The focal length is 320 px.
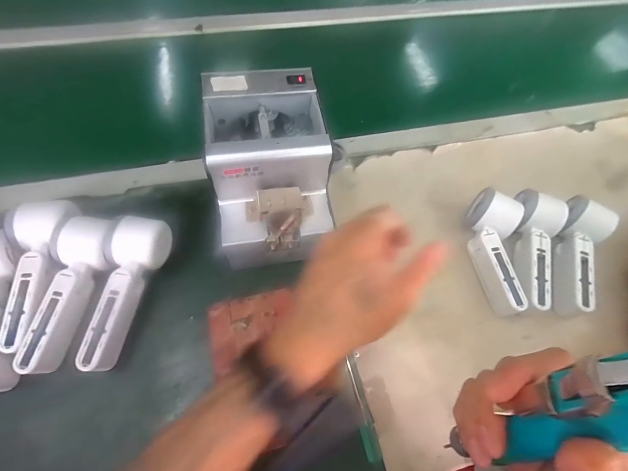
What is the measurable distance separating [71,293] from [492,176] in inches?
22.46

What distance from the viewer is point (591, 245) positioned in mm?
404

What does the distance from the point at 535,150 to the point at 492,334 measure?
32.3 cm

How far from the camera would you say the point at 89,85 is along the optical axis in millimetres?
643

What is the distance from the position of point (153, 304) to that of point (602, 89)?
1751 mm

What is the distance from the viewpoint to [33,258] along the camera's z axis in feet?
1.130

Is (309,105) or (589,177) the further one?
(589,177)

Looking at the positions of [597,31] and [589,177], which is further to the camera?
[597,31]

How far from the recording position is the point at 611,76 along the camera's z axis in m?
1.236

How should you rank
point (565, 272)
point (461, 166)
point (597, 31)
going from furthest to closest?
point (597, 31), point (461, 166), point (565, 272)

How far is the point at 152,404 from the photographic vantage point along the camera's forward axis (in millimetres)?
340

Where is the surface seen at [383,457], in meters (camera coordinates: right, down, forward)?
(0.070, 0.225, 0.327)

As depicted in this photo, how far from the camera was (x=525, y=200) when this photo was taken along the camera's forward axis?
0.435m

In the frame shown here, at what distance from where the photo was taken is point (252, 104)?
35.0 centimetres

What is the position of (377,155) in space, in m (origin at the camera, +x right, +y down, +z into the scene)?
(0.097, -0.123, 0.493)

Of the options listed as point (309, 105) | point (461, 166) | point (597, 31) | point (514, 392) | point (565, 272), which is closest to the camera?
point (514, 392)

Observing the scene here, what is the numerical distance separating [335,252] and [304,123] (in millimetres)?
193

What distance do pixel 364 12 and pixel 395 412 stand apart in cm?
86.2

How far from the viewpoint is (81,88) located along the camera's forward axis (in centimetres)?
63.9

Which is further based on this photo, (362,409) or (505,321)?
(505,321)

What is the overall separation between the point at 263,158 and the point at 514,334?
36.2cm

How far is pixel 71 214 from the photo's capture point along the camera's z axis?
1.217 ft

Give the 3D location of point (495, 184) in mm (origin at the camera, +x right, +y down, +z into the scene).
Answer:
(280, -79, 498)
